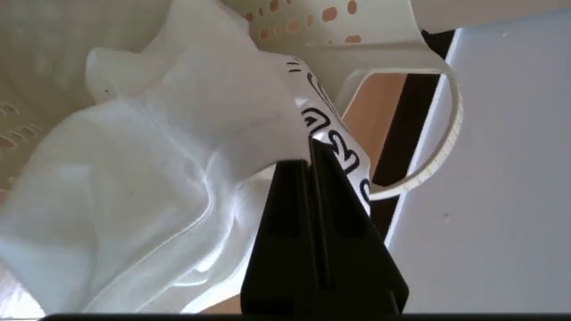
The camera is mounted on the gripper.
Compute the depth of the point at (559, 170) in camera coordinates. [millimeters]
About 526 millimeters.
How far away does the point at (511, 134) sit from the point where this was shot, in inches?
About 23.8 inches.
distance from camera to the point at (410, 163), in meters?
About 0.770 meters.
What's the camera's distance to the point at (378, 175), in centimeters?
About 82.6 centimeters.
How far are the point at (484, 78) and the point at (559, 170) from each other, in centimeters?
About 27.0 centimeters.
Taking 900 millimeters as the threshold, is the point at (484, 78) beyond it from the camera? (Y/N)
N.
